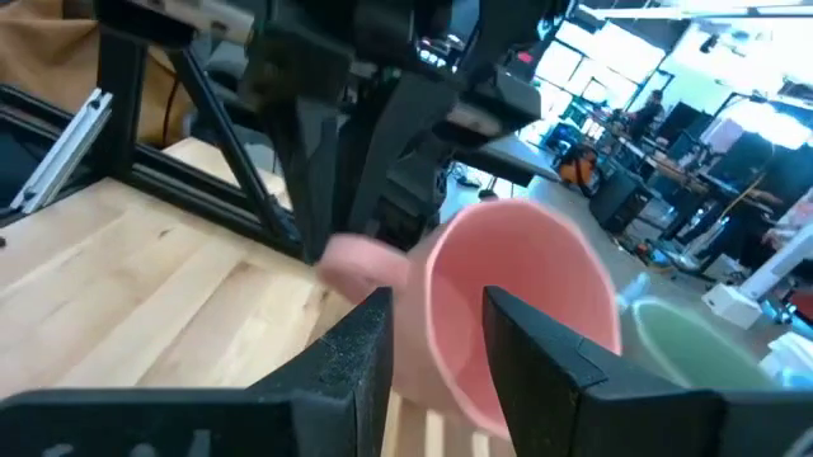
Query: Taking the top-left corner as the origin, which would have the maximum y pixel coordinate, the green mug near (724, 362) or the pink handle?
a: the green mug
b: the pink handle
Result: a
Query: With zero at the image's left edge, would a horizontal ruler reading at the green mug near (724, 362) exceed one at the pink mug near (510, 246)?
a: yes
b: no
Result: a
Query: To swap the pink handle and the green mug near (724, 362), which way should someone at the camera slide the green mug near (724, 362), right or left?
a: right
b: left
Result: b
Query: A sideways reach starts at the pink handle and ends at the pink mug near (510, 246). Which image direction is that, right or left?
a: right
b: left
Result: a
